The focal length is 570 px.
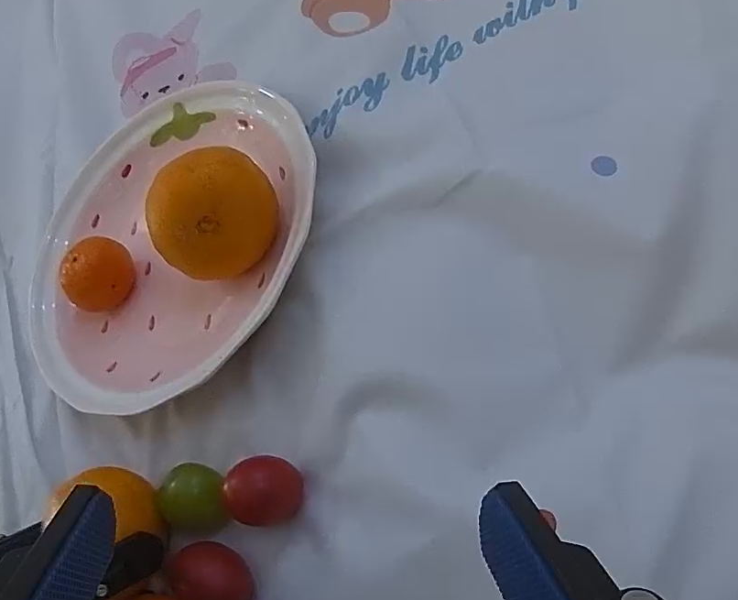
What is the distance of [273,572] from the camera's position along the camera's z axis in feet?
0.684

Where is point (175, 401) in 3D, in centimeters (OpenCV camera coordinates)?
(-9.4, 4.9, 26.2)

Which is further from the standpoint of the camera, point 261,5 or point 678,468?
point 261,5

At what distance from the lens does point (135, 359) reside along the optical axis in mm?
283

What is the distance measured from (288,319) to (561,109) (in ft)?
0.491

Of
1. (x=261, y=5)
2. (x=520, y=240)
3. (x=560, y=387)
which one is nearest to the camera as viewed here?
(x=560, y=387)

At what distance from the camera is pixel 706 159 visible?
183 mm

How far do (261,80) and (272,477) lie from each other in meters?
0.223

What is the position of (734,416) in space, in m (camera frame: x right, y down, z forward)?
(0.121, 0.035, 0.154)

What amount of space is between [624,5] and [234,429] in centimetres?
26.9

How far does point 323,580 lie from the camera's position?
7.75 inches

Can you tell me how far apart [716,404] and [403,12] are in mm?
240

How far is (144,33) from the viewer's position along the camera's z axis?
1.271ft

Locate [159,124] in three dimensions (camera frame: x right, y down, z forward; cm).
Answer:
(-12.8, -11.3, 32.6)

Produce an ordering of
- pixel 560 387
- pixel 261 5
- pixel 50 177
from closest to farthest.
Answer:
pixel 560 387, pixel 261 5, pixel 50 177

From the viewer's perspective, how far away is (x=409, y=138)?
0.817ft

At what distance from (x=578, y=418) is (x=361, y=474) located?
0.083 meters

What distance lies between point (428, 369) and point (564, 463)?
0.062m

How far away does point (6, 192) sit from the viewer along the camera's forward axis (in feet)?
1.281

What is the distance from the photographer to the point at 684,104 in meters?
0.193

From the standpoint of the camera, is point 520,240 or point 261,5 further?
point 261,5

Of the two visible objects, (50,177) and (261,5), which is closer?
(261,5)

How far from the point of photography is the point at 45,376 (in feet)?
0.898
